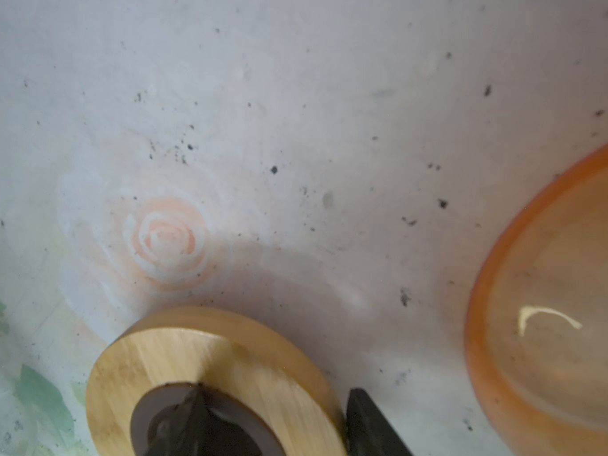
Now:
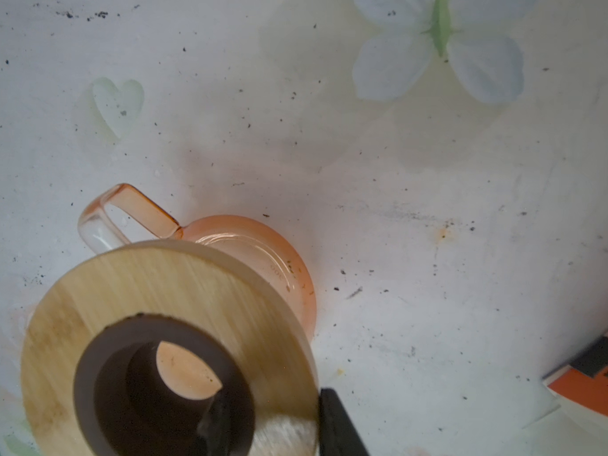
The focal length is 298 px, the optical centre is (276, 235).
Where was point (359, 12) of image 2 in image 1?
out of view
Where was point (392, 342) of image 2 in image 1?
out of view
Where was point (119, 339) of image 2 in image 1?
moved
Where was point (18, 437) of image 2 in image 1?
hidden
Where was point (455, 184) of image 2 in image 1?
out of view
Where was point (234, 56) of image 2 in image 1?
out of view
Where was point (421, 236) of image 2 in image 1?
out of view
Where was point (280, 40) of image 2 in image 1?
out of view
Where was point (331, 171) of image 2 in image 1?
out of view
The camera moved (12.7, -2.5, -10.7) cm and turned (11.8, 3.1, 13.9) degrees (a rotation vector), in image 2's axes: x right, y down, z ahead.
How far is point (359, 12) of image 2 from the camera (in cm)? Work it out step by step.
In image 1: out of view, so can't triangulate
Estimated depth ≈ 16.2 cm
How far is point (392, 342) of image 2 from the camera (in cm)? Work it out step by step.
In image 1: out of view, so can't triangulate
Estimated depth ≈ 18.6 cm
